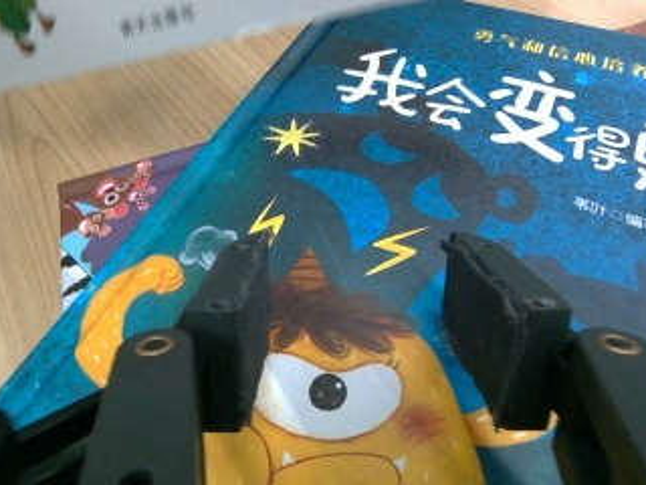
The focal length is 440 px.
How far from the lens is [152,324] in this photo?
0.369 feet

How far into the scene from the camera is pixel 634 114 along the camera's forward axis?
14.2 centimetres

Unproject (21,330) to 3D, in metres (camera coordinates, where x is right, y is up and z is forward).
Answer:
(-0.100, -0.029, 0.145)

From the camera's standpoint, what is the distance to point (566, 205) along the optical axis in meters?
0.12

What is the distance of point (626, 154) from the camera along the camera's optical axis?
0.438ft

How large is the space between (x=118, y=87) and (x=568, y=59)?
0.640 feet

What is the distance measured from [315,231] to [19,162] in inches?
5.74

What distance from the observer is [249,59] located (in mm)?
216

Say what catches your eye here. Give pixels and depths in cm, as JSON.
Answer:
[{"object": "blue book", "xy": [503, 203], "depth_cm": 12.6}]

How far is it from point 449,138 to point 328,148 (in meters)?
0.04

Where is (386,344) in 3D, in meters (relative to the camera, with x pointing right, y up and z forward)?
(0.015, -0.025, 0.106)

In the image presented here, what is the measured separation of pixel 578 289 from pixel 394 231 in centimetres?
4.9

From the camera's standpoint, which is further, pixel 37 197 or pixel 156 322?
pixel 37 197

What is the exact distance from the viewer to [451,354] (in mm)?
104

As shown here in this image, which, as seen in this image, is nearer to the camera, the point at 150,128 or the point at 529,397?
the point at 529,397

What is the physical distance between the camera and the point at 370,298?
11.3 cm

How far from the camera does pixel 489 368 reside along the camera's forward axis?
75 mm

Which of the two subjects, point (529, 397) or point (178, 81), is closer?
point (529, 397)
